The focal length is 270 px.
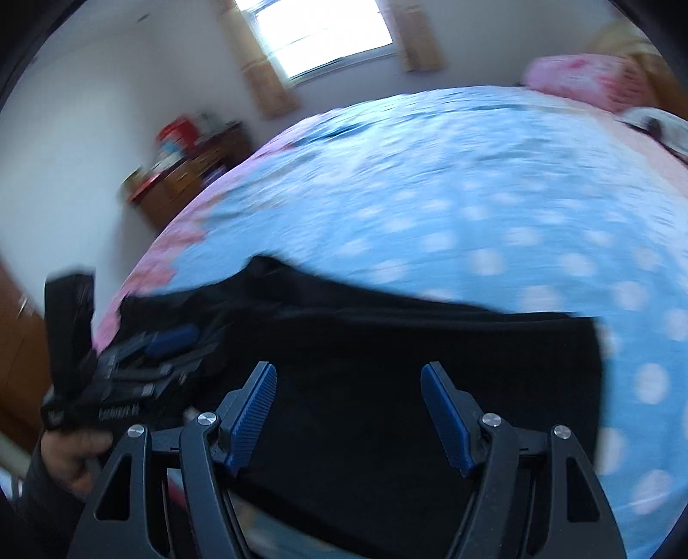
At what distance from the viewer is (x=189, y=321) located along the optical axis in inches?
11.11

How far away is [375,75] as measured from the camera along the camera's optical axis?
1.56m

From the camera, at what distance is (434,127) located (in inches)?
19.18

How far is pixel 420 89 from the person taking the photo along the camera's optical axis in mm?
1539

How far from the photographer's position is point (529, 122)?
15.29 inches

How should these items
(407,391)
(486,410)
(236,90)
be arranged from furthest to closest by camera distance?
(236,90) > (407,391) > (486,410)

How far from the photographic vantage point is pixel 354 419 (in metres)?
0.15

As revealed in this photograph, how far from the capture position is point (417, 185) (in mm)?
330

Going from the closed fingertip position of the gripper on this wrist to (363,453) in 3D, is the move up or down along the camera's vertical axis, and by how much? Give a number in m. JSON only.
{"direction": "down", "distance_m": 0.058}

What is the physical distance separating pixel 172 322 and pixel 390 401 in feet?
0.94

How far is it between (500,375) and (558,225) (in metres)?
0.18

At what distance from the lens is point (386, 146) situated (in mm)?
478

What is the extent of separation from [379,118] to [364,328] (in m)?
0.78

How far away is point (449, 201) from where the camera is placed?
279mm

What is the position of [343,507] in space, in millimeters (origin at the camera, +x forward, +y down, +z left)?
(121, 127, 1)

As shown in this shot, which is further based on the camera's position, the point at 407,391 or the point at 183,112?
the point at 183,112

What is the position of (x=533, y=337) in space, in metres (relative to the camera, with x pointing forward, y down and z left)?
(0.128, 0.025, -0.112)

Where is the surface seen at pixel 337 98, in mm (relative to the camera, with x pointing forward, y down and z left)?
(1782, -1671, 71)

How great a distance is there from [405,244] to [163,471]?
0.26 metres

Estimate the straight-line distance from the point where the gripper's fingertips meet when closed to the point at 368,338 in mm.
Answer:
49

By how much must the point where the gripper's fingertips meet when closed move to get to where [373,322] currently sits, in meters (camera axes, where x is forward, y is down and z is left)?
(0.046, -0.019, -0.017)

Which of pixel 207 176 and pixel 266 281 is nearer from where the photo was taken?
pixel 266 281

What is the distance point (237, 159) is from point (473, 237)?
2.47 meters

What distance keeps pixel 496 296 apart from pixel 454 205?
0.462 feet

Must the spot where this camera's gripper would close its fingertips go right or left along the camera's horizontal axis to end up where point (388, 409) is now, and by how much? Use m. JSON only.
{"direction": "right", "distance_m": 0.025}

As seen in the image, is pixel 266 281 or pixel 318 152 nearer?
pixel 266 281

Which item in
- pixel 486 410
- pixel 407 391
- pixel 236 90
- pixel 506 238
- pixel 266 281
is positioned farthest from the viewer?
pixel 236 90
